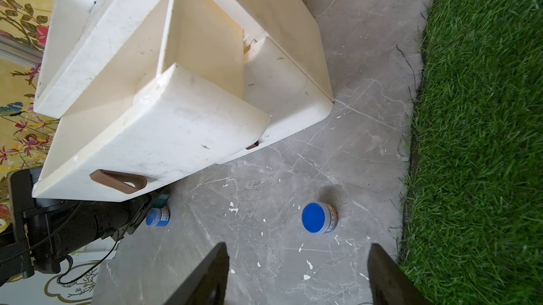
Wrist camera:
> How much more must the gripper move forward for its fingers to be level with the blue can at pixel x=158, y=216?
0.253 m ahead.
> Which way should the end effector shift to line up with the blue can at pixel x=158, y=216, left or right?
Left, judging by the image.
